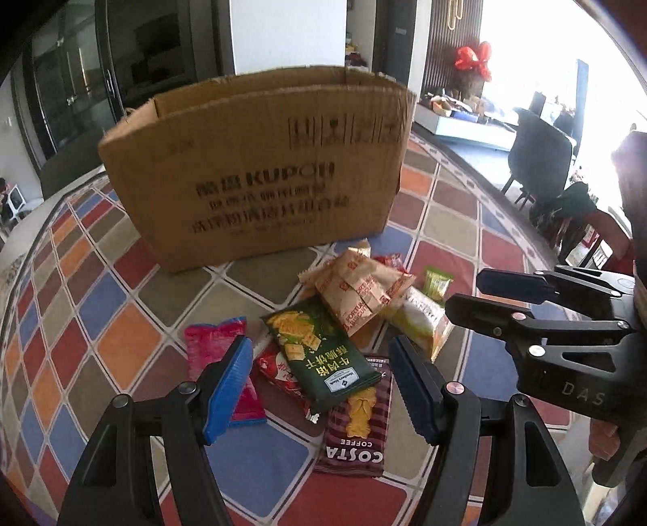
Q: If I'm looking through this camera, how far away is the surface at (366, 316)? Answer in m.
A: I'd estimate 0.159 m.
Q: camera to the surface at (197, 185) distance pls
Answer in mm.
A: I'd say 150 mm.
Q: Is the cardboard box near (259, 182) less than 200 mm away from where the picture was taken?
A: yep
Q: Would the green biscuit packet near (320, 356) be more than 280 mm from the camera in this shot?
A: nope
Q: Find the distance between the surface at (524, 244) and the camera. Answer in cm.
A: Close to 25.3 cm.
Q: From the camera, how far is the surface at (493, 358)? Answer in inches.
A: I'd say 6.6 in.
